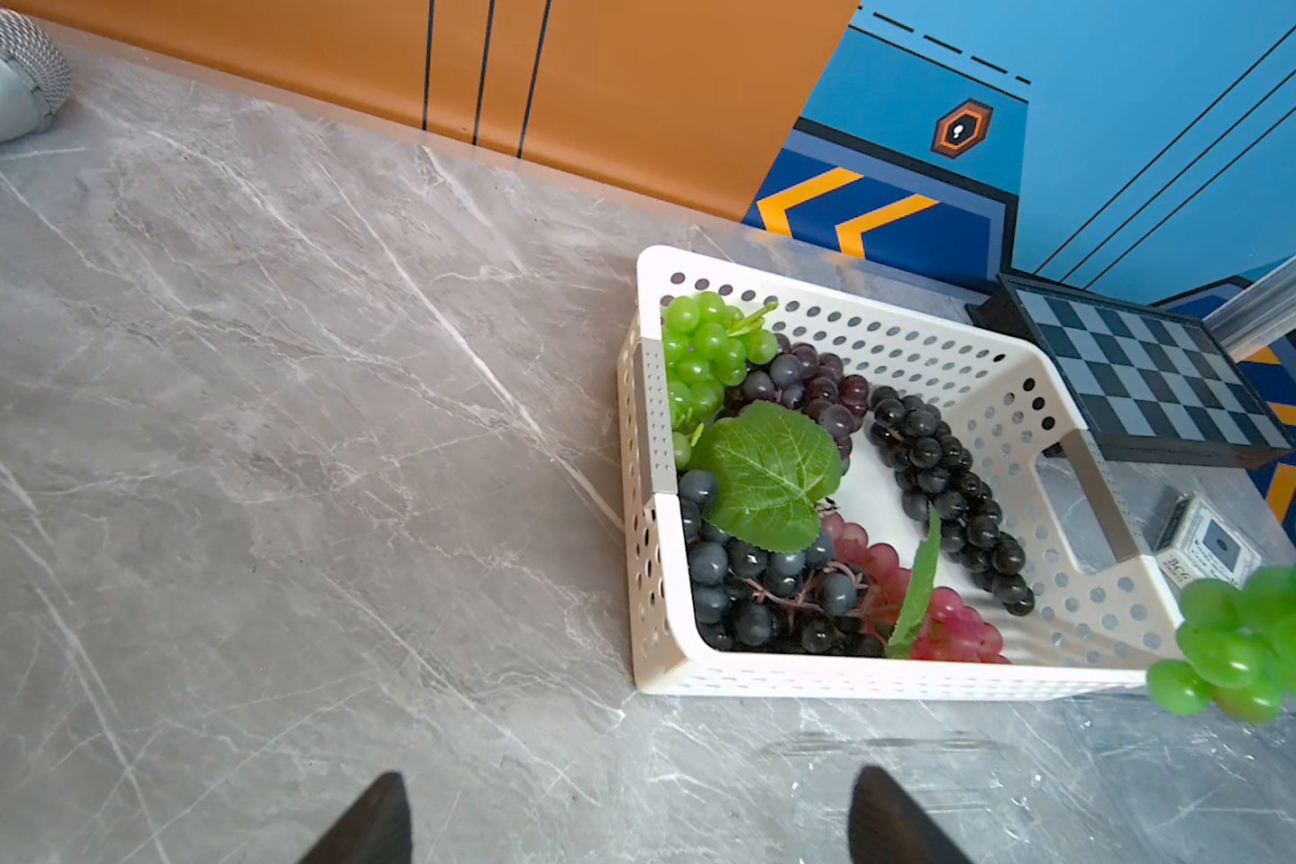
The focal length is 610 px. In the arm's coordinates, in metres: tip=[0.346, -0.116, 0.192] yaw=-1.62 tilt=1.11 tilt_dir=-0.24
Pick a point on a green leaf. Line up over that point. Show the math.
Green leaf: at (772, 459)
Spot straight below the gripper: (472, 863)
Gap right in the image ≈ 0.111 m
Gap up in the image ≈ 0.157 m
Image right, in the arm's axes = (cos(yaw), sin(yaw)) = (cos(-1.62), sin(-1.62)) = (-0.049, -0.999)
Image up, in the arm's axes = (-sin(yaw), cos(yaw)) = (0.999, -0.049)
Move = gap right × image right + gap up × image up = 0.111 × (-0.049, -0.999) + 0.157 × (0.999, -0.049) = (0.151, -0.119) m
Target = tip + move = (0.346, -0.116) + (0.151, -0.119) = (0.497, -0.235) m
Length of the move = √(0.151² + (-0.119)²) = 0.192 m
Lined up before the move (within 0.02 m)? 0.192 ≥ 0.02, so no
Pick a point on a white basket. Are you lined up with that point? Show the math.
White basket: at (1097, 632)
Spot straight below the gripper: (472, 863)
Gap right in the image ≈ 0.331 m
Gap up in the image ≈ 0.108 m
Image right, in the arm's axes = (cos(yaw), sin(yaw)) = (cos(-1.62), sin(-1.62)) = (-0.049, -0.999)
Image up, in the arm's axes = (-sin(yaw), cos(yaw)) = (0.999, -0.049)
Move = gap right × image right + gap up × image up = 0.331 × (-0.049, -0.999) + 0.108 × (0.999, -0.049) = (0.092, -0.336) m
Target = tip + move = (0.346, -0.116) + (0.092, -0.336) = (0.438, -0.452) m
Length of the move = √(0.092² + (-0.336)²) = 0.348 m
Lined up (within 0.02 m)? 0.348 ≥ 0.02, so no
